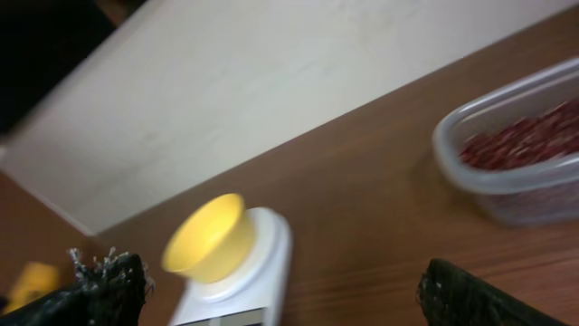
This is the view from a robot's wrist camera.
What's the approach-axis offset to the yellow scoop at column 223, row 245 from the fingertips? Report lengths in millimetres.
181 millimetres.
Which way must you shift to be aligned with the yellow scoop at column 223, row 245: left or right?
Hmm, left.
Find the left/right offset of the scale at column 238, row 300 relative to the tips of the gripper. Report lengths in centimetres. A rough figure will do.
That's 5 centimetres to the left.
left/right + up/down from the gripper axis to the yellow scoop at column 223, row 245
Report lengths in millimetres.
Move the gripper 70 millimetres to the left and 144 millimetres down.
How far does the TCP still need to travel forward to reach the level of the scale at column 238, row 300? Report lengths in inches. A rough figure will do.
About 6 inches along the axis.
